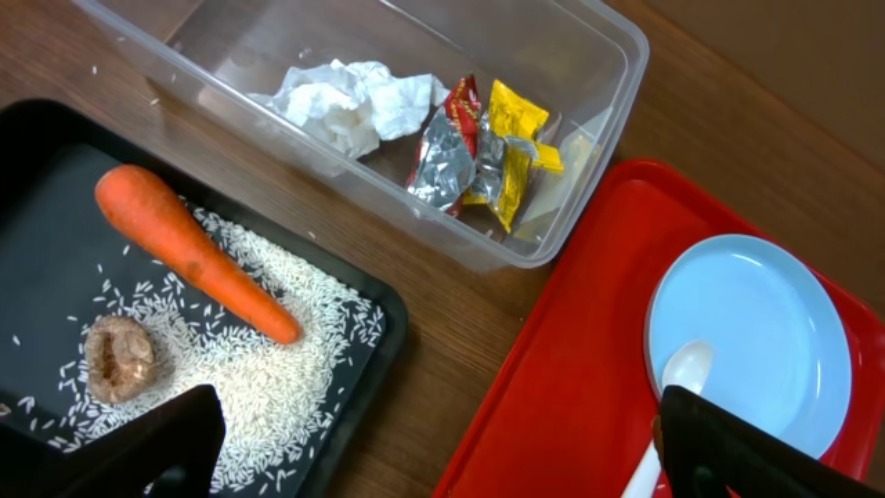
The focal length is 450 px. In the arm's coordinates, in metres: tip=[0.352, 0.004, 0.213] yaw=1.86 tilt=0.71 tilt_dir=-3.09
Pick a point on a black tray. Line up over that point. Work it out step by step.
Black tray: at (62, 151)
Where the gripper would land: (375, 371)
Gap right in the image ≈ -0.211 m
Gap up in the image ≈ 0.138 m
Image right, in the arm's axes = (cos(yaw), sin(yaw)) = (cos(1.86), sin(1.86)) = (-0.285, 0.958)
Image up, in the arm's axes = (-sin(yaw), cos(yaw)) = (-0.958, -0.285)
Move = gap right × image right + gap up × image up = -0.211 × (-0.285, 0.958) + 0.138 × (-0.958, -0.285) = (-0.072, -0.241) m
Target = tip + move = (0.352, 0.004) + (-0.072, -0.241) = (0.280, -0.237) m
Length of the move = √((-0.072)² + (-0.241)²) = 0.252 m
Lined up to begin with (within 0.02 m)? 0.252 ≥ 0.02, so no
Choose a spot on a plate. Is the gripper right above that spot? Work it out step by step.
Plate: at (741, 299)
Where the gripper would land: (375, 371)
Gap right in the image ≈ 0.304 m
Gap up in the image ≈ 0.060 m
Image right, in the arm's axes = (cos(yaw), sin(yaw)) = (cos(1.86), sin(1.86)) = (-0.285, 0.958)
Image up, in the arm's axes = (-sin(yaw), cos(yaw)) = (-0.958, -0.285)
Move = gap right × image right + gap up × image up = 0.304 × (-0.285, 0.958) + 0.060 × (-0.958, -0.285) = (-0.144, 0.274) m
Target = tip + move = (0.352, 0.004) + (-0.144, 0.274) = (0.208, 0.278) m
Length of the move = √((-0.144)² + 0.274²) = 0.310 m
Lined up (within 0.02 m)? 0.310 ≥ 0.02, so no
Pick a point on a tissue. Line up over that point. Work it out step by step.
Tissue: at (357, 105)
Where the gripper would land: (375, 371)
Gap right in the image ≈ -0.022 m
Gap up in the image ≈ 0.165 m
Image right, in the arm's axes = (cos(yaw), sin(yaw)) = (cos(1.86), sin(1.86)) = (-0.285, 0.958)
Image up, in the arm's axes = (-sin(yaw), cos(yaw)) = (-0.958, -0.285)
Move = gap right × image right + gap up × image up = -0.022 × (-0.285, 0.958) + 0.165 × (-0.958, -0.285) = (-0.152, -0.068) m
Target = tip + move = (0.352, 0.004) + (-0.152, -0.068) = (0.200, -0.064) m
Length of the move = √((-0.152)² + (-0.068)²) = 0.167 m
Lined up to begin with (within 0.02 m)? 0.167 ≥ 0.02, so no
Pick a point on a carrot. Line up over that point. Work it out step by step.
Carrot: at (143, 208)
Where the gripper would land: (375, 371)
Gap right in the image ≈ -0.143 m
Gap up in the image ≈ 0.092 m
Image right, in the arm's axes = (cos(yaw), sin(yaw)) = (cos(1.86), sin(1.86)) = (-0.285, 0.958)
Image up, in the arm's axes = (-sin(yaw), cos(yaw)) = (-0.958, -0.285)
Move = gap right × image right + gap up × image up = -0.143 × (-0.285, 0.958) + 0.092 × (-0.958, -0.285) = (-0.047, -0.163) m
Target = tip + move = (0.352, 0.004) + (-0.047, -0.163) = (0.305, -0.159) m
Length of the move = √((-0.047)² + (-0.163)²) = 0.170 m
Lined up to begin with (within 0.02 m)? 0.170 ≥ 0.02, so no
